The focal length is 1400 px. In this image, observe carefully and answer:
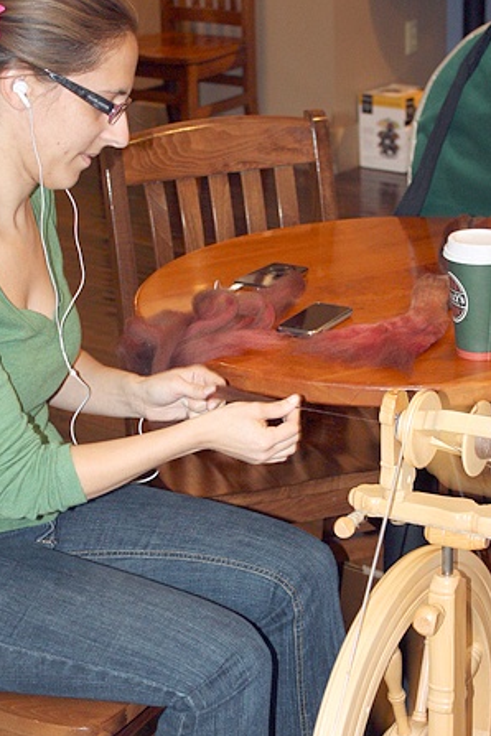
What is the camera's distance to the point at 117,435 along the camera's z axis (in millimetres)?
2864

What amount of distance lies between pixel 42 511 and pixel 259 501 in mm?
536

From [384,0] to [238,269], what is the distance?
3.63 m

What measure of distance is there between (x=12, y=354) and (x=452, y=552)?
547mm

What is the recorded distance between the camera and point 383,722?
136cm

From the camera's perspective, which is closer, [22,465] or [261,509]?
[22,465]

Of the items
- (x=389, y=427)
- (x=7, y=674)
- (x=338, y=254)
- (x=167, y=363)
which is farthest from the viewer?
(x=338, y=254)

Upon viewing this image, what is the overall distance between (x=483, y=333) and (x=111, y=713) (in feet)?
1.93

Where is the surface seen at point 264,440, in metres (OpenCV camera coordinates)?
(0.02, 0.07, 1.36)

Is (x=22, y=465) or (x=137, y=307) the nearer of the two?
(x=22, y=465)

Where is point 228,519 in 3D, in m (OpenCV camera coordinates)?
(-0.02, 0.18, 1.64)

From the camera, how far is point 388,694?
1345 millimetres

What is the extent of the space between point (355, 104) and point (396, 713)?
4.14 meters

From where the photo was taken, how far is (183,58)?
184 inches

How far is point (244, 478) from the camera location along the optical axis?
1943mm

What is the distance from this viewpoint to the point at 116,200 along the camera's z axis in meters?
2.12

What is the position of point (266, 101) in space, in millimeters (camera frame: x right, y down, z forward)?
(79, -1027, 5451)

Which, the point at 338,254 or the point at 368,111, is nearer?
the point at 338,254

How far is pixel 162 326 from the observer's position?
174cm

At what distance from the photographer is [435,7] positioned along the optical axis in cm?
552

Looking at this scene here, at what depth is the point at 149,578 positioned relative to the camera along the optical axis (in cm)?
158

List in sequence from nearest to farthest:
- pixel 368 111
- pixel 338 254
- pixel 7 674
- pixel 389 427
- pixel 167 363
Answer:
pixel 389 427, pixel 7 674, pixel 167 363, pixel 338 254, pixel 368 111

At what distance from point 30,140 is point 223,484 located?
2.05ft
